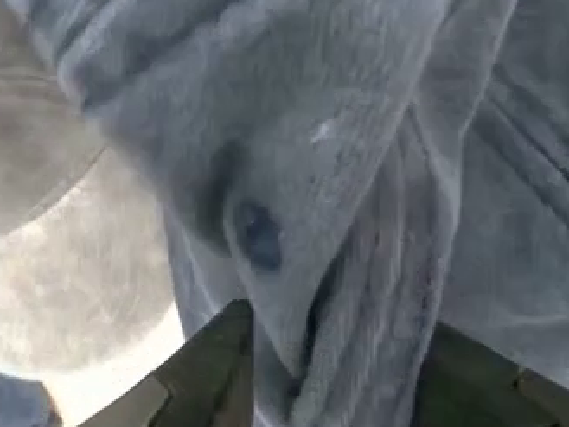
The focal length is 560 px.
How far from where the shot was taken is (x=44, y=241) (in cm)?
17.9

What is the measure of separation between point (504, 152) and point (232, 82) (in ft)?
0.223

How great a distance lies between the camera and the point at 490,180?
12.6 cm

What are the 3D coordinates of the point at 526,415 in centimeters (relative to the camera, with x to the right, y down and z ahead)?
(2.8, 2.3, 6.4)

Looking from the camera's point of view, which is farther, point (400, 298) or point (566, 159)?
point (566, 159)

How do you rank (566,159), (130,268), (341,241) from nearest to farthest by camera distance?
(341,241) → (566,159) → (130,268)

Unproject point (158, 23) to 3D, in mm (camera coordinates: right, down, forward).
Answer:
(-19, -29, 86)

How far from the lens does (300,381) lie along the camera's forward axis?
8.9 centimetres

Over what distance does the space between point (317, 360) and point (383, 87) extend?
4.2cm

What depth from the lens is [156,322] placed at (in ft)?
0.725

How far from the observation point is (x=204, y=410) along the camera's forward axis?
0.064 metres

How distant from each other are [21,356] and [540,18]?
21.0 cm

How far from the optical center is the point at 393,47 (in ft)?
0.255

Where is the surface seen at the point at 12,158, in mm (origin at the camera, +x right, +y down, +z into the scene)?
(-66, -13, 136)

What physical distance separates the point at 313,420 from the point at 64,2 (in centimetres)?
7.7

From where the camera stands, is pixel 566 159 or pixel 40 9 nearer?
pixel 40 9

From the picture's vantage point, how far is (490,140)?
12.4 cm

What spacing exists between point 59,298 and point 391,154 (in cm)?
14.6

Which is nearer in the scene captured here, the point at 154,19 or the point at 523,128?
the point at 154,19

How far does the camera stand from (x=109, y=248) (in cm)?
18.7

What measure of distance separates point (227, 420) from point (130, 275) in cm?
13.4

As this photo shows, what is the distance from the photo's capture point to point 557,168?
0.122 meters

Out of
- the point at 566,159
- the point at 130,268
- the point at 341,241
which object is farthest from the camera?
the point at 130,268
